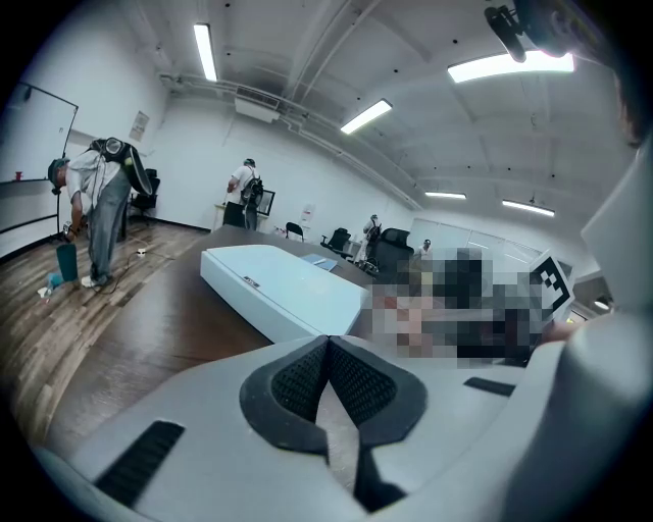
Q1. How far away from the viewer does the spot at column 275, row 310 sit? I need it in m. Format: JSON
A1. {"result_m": 0.195}

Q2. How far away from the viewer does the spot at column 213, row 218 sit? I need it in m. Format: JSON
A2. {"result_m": 2.991}

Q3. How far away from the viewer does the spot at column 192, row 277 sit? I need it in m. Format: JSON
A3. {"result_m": 0.267}

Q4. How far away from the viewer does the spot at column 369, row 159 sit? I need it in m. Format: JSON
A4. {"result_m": 3.902}

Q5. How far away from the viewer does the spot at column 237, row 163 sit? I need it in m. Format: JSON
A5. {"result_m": 2.839}

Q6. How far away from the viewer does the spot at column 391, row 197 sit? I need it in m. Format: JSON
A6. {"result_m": 4.852}

